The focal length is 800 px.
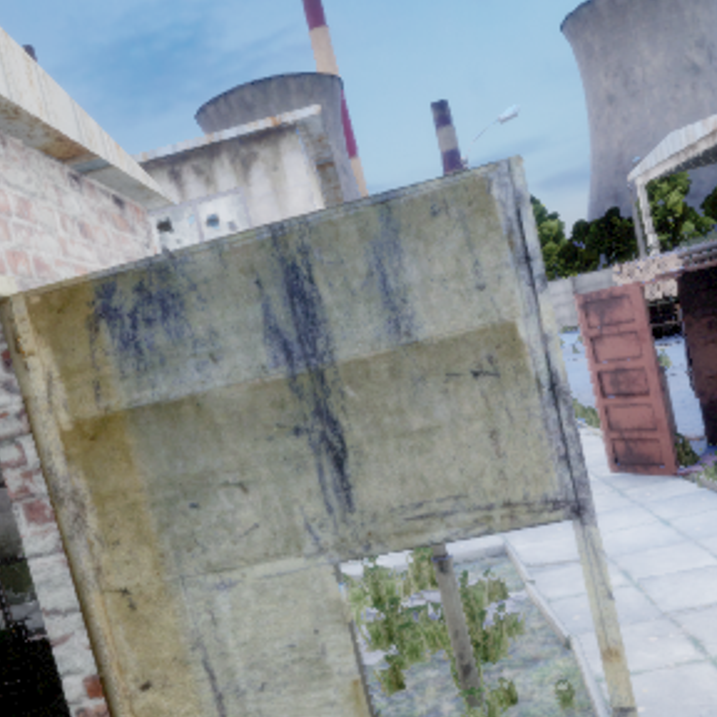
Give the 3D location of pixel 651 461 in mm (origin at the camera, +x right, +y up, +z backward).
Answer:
(4571, -1675, -12766)

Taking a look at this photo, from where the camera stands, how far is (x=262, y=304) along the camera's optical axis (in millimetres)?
4072

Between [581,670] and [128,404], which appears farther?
[581,670]

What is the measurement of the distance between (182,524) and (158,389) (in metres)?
0.74

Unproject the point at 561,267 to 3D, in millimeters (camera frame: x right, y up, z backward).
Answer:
(16091, 7031, -66008)

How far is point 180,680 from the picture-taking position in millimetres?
4229

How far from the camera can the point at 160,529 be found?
13.8ft

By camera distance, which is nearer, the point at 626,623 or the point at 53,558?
the point at 53,558

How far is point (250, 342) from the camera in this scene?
13.4 ft

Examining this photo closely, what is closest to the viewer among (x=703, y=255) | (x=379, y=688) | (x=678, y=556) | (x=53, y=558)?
(x=53, y=558)

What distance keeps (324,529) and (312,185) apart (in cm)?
1565

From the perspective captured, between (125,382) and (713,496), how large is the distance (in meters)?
9.54

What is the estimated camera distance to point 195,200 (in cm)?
1752

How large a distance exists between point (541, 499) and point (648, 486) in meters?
9.33

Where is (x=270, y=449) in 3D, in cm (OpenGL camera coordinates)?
(-47, -48, -411)

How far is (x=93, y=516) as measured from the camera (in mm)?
4230

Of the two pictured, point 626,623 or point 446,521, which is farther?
point 626,623

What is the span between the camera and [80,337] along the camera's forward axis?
4.19 metres

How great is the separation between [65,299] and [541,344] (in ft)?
8.08

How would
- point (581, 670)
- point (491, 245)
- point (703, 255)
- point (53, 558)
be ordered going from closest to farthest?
point (491, 245) < point (53, 558) < point (581, 670) < point (703, 255)

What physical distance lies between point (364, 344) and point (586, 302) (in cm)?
996

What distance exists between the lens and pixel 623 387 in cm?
1295

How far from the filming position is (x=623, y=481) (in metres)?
13.1
